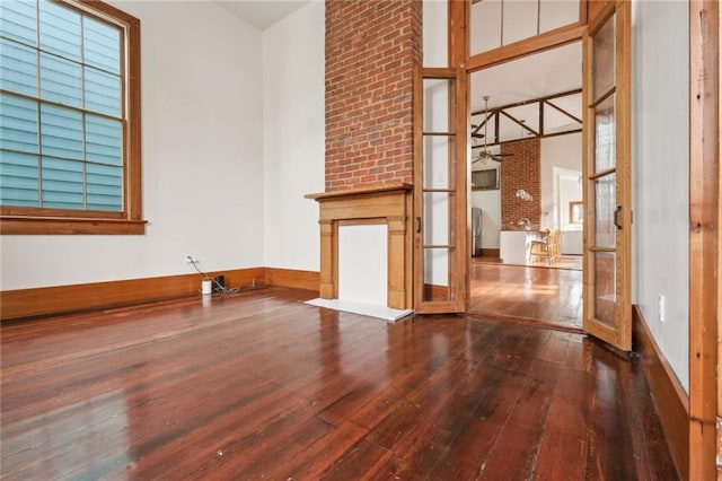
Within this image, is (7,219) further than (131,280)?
No

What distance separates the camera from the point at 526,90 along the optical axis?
7348mm

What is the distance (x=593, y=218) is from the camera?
93.0 inches

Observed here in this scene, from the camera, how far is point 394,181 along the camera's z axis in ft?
10.4

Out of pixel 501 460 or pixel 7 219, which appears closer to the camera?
pixel 501 460

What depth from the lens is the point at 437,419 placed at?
1298 millimetres

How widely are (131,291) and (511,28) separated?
4.50m

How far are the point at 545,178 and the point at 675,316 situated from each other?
393 inches

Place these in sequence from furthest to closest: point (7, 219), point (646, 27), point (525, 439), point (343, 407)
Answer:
point (7, 219) → point (646, 27) → point (343, 407) → point (525, 439)

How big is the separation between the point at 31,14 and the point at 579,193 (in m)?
13.0

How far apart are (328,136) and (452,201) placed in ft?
5.26

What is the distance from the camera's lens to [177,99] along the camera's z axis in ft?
12.5

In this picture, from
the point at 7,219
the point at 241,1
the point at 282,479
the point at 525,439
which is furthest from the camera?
the point at 241,1

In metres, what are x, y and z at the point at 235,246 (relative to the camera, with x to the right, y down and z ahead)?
(-1.67, 0.08, 4.39)

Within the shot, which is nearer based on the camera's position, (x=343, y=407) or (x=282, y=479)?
(x=282, y=479)

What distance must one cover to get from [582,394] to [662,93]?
1374mm

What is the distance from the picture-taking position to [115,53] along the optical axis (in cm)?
340

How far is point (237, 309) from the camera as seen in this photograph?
3133mm

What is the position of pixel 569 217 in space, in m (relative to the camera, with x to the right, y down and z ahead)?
(6.80, -0.76, 10.81)

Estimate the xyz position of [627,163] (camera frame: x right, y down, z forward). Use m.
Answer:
(1.60, -0.46, 1.98)

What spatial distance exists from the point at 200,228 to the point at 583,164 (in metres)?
3.94

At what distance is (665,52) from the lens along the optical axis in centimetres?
140

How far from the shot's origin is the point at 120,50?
11.2 ft
